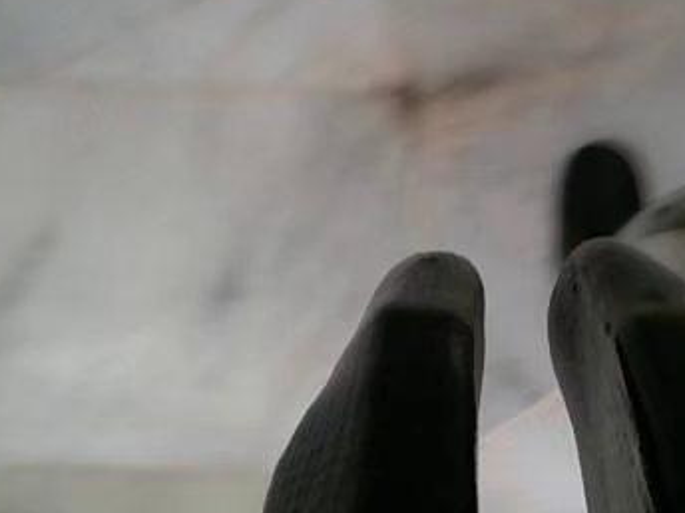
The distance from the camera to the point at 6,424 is 88.6 centimeters.
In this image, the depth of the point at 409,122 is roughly 67.2 centimeters.
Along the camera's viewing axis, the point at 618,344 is 6.9 centimeters out.
